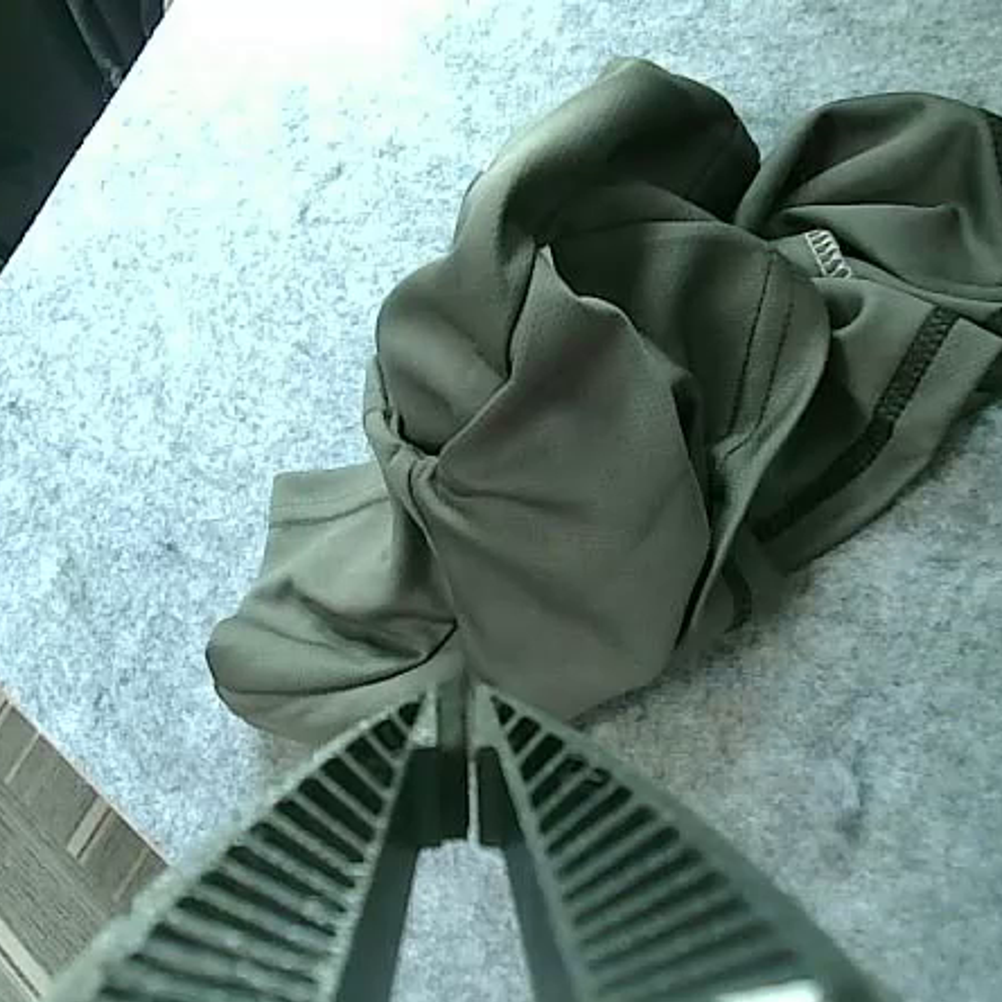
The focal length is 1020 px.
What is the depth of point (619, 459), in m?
0.221
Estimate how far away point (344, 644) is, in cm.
29.8
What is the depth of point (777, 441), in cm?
23.8
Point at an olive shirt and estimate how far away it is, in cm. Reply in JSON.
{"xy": [684, 350], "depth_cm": 24.2}
